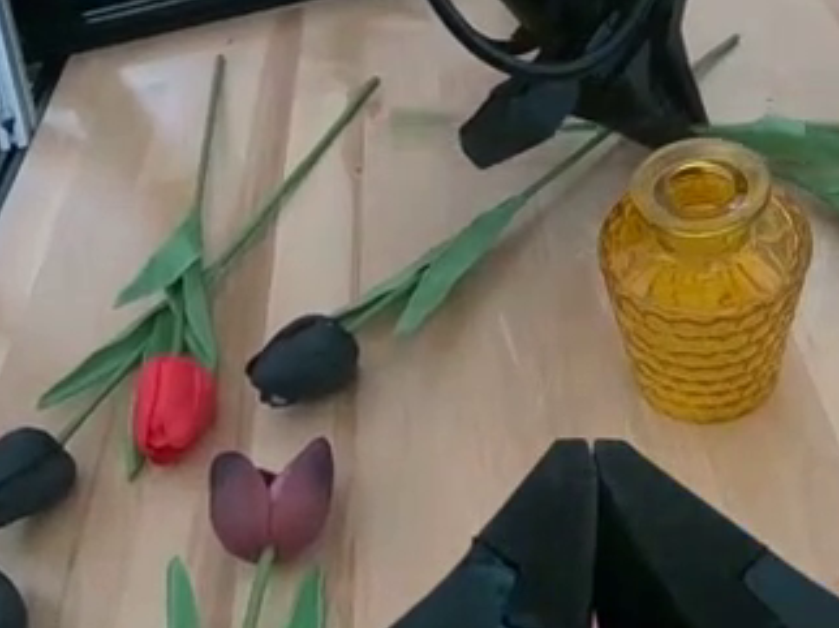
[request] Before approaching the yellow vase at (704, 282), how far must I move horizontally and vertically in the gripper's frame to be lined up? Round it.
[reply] Move 5 cm to the right and 3 cm down.
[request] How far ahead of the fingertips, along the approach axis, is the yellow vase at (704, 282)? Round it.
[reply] 16 cm.
